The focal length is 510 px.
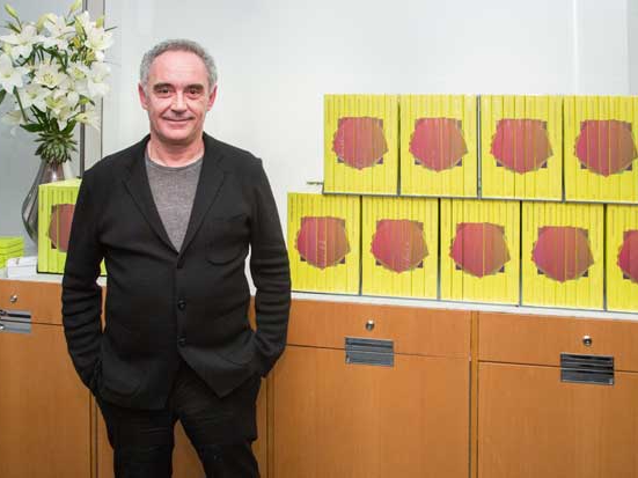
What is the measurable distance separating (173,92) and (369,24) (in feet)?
3.38

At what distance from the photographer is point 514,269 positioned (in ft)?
5.12

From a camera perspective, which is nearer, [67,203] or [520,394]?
[520,394]

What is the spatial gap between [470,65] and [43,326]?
6.12ft

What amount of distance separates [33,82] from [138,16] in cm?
65

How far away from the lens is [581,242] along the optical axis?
1522 millimetres

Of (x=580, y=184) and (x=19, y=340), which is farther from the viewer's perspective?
(x=19, y=340)

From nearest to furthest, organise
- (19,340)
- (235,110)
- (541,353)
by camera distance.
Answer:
(541,353)
(19,340)
(235,110)

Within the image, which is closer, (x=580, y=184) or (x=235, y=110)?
(x=580, y=184)

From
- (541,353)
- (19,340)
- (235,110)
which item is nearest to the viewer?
(541,353)

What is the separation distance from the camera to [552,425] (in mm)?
1489

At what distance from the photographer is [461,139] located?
1.57 meters

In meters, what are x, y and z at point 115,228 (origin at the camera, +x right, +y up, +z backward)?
(-0.55, 0.03, -1.39)

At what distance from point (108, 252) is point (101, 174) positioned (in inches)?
8.7

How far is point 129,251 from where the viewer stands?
1.39 metres

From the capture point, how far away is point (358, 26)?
209cm

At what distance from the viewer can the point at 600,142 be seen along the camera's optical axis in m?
1.49

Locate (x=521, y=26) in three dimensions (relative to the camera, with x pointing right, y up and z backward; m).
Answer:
(0.78, 0.82, -1.96)

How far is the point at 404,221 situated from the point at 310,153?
2.29ft

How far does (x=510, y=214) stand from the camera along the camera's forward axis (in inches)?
61.3

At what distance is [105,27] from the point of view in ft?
7.63

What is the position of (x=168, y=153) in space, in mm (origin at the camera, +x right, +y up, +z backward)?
(-423, 241, -1445)

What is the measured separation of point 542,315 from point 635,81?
103cm
